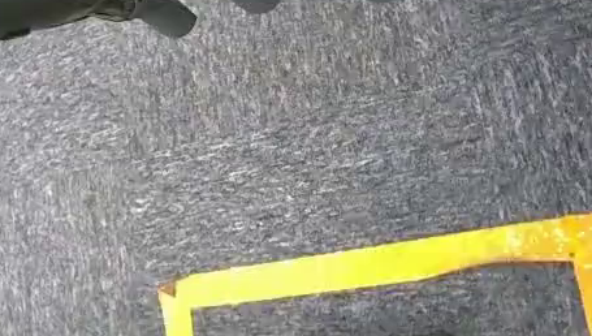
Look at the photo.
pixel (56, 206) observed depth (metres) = 0.799
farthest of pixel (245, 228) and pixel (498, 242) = pixel (245, 228)
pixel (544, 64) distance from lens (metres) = 0.567
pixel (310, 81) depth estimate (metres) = 0.663
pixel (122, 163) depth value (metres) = 0.759
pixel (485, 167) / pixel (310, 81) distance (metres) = 0.219
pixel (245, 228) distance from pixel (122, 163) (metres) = 0.213
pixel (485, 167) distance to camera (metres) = 0.578
